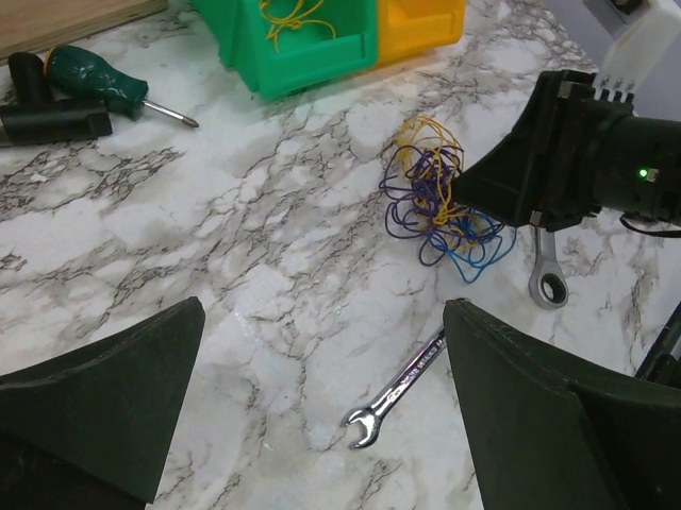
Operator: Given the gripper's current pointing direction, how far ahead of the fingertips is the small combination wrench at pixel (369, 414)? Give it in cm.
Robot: 1.9 cm
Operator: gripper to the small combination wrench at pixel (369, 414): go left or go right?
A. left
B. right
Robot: B. right
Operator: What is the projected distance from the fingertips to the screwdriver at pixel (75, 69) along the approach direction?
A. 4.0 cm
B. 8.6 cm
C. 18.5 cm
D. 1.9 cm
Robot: C. 18.5 cm
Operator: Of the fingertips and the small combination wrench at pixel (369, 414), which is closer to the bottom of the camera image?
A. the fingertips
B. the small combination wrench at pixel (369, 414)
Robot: B. the small combination wrench at pixel (369, 414)
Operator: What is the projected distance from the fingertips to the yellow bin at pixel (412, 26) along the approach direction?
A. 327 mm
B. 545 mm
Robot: A. 327 mm
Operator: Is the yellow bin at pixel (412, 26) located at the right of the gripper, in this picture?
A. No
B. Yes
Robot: B. Yes
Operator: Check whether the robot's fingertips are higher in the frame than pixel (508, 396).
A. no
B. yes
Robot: B. yes
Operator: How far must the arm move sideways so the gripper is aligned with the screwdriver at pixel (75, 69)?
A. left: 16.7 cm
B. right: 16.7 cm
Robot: A. left: 16.7 cm
